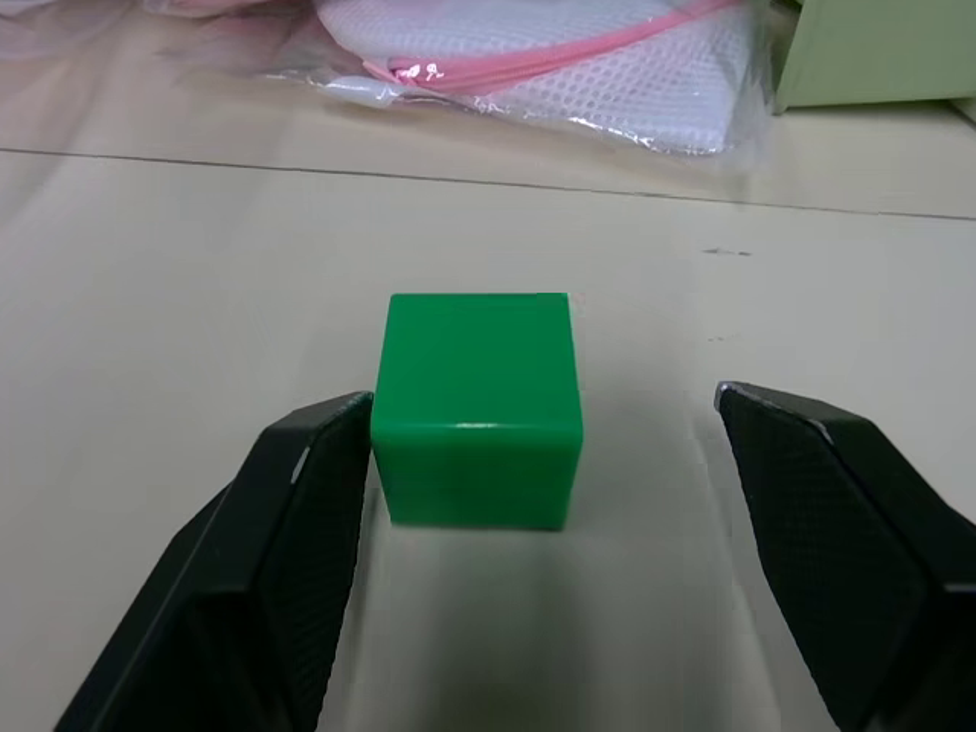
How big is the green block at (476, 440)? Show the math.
True size ~ 3.9 cm
Opposite edges: (476, 295), (476, 525)
Apparent size = 525 - 295 = 230 px
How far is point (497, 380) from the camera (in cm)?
8.7
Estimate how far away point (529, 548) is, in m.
0.10
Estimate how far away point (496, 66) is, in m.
0.18
